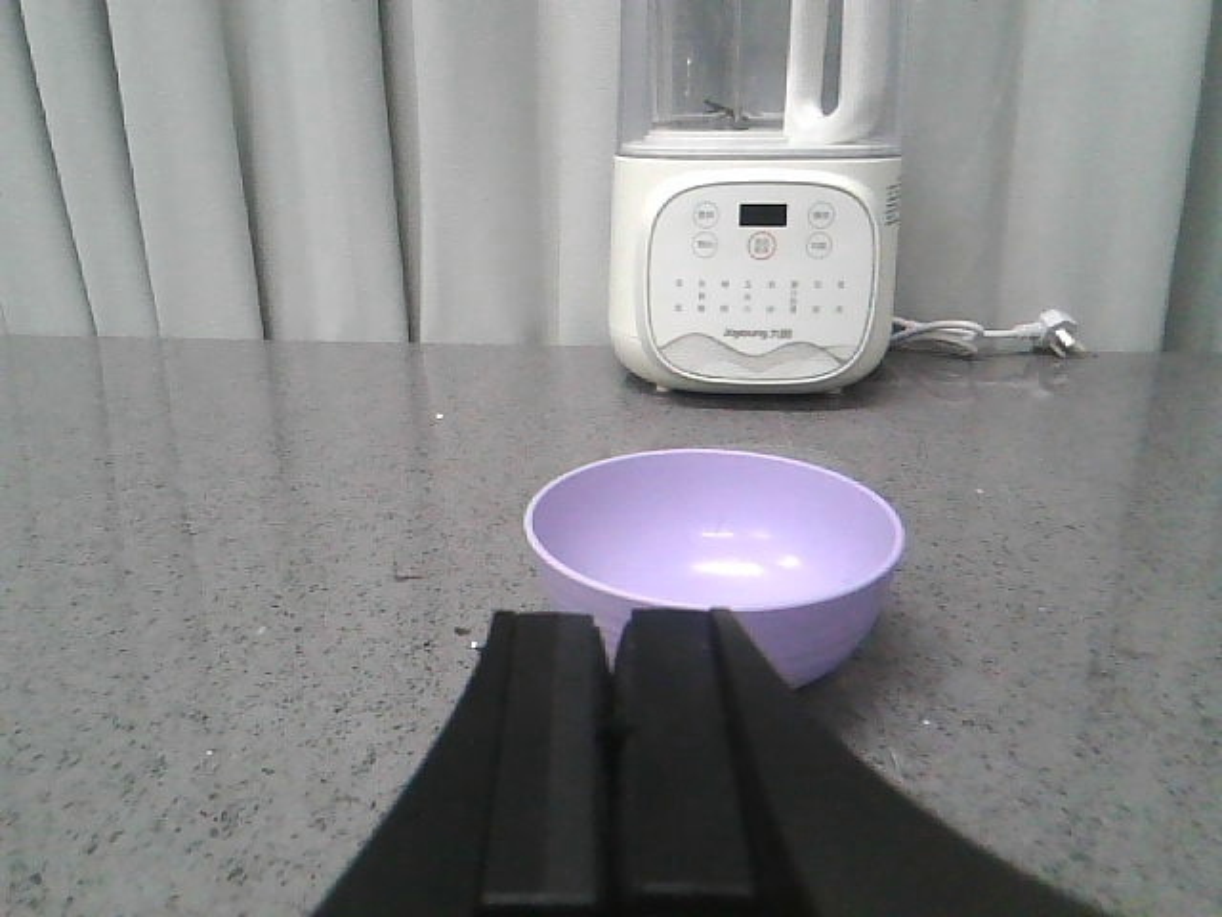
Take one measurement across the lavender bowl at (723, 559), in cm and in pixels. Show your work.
Real size ≈ 12.4 cm
Endpoints: (525, 526), (885, 587)
Size in pixels = √((885 − 525)² + (587 − 526)²) = 365 px
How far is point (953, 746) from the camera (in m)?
0.314
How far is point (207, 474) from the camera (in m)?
0.549
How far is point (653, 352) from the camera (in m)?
0.644
